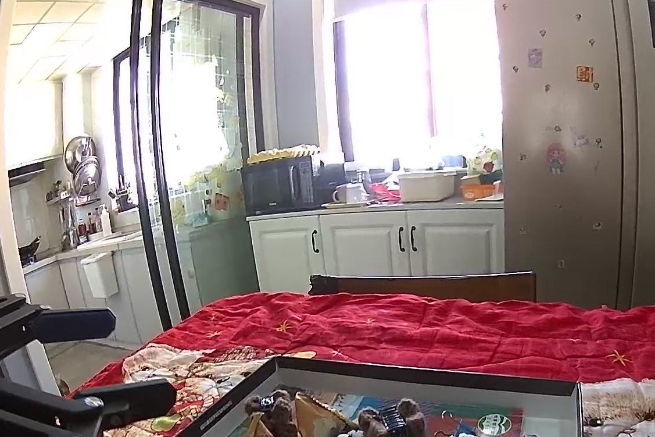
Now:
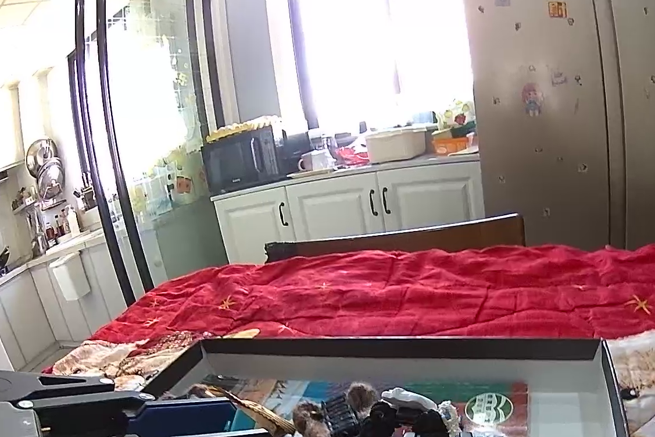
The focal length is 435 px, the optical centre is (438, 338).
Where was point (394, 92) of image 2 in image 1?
[429, 135]
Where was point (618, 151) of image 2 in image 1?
[631, 210]
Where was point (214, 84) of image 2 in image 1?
[257, 107]
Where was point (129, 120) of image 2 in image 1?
[175, 134]
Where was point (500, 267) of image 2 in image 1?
[512, 319]
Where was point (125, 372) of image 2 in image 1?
[196, 375]
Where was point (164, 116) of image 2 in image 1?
[204, 132]
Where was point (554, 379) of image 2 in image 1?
[543, 408]
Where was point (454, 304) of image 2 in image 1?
[473, 347]
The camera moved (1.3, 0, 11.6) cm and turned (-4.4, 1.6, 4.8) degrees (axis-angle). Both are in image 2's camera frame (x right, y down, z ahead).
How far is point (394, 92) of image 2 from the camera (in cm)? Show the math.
Same point in image 1: (429, 135)
Lens distortion: too large to triangulate
Depth ≈ 190.1 cm
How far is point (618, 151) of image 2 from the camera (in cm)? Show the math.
Same point in image 1: (631, 210)
Lens distortion: too large to triangulate
Depth ≈ 111.4 cm
